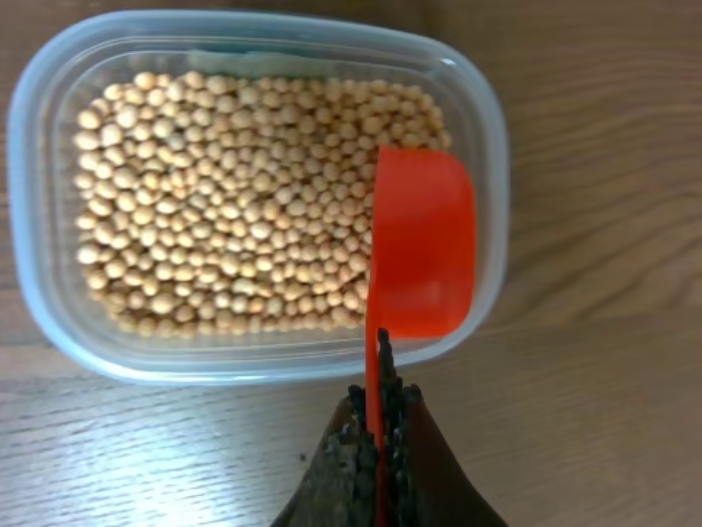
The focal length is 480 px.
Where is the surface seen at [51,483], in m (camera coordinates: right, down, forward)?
(-0.134, 0.099, 0.216)

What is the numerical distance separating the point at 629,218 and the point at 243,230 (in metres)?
0.23

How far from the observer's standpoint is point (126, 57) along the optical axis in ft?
0.47

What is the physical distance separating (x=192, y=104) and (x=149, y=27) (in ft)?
0.09

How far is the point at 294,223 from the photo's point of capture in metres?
0.17

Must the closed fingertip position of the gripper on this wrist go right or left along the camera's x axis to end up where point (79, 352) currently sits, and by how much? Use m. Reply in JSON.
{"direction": "left", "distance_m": 0.084}

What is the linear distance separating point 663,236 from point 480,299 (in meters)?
0.19

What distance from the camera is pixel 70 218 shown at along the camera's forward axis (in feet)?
0.49

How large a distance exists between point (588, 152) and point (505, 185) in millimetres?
130

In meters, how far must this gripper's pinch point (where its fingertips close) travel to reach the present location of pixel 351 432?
0.01

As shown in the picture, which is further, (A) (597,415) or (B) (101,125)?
(A) (597,415)

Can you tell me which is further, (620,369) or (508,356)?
(620,369)

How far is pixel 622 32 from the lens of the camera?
0.870 feet

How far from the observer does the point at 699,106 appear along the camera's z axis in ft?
0.93

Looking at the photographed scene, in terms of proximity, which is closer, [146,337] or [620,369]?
[146,337]

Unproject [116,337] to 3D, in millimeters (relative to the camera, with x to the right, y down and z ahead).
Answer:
(-75, 24, 154)

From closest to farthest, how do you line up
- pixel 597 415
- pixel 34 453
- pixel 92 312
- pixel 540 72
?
1. pixel 92 312
2. pixel 34 453
3. pixel 540 72
4. pixel 597 415

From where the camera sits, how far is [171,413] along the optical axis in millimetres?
225

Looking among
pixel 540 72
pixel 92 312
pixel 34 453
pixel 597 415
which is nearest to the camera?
pixel 92 312

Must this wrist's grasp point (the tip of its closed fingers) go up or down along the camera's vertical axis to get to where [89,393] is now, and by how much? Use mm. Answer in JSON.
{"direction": "down", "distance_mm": 24}

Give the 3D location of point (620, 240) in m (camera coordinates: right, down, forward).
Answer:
(0.163, -0.014, 0.279)

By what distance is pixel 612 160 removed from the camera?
0.892 ft

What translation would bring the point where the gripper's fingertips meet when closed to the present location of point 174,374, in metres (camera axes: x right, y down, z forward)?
(-0.058, 0.000, 0.055)

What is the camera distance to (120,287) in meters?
0.16

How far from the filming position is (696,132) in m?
0.29

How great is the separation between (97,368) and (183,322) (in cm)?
3.0

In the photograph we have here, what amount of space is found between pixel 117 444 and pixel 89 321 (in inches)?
3.92
